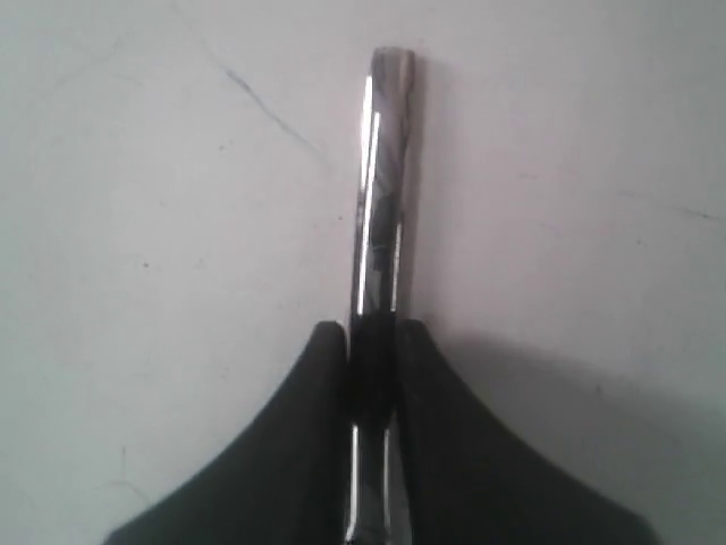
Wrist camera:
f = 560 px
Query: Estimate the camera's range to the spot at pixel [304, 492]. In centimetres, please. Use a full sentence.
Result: In camera coordinates, the spot at pixel [304, 492] has a depth of 7.2 centimetres.
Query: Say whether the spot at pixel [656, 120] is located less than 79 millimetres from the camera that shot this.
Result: Nope.
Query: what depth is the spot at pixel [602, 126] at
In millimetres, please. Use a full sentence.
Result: The spot at pixel [602, 126] has a depth from the camera of 119 millimetres.
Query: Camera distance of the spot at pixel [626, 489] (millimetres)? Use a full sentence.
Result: In camera coordinates, the spot at pixel [626, 489] has a depth of 117 millimetres.
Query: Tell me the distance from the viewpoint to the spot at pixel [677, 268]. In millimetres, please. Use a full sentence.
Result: In this image, the depth of the spot at pixel [677, 268] is roughly 117 millimetres.
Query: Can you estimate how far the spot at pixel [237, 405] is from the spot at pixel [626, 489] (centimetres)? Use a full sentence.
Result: In the real scene, the spot at pixel [626, 489] and the spot at pixel [237, 405] are separated by 8.6 centimetres, point to point.
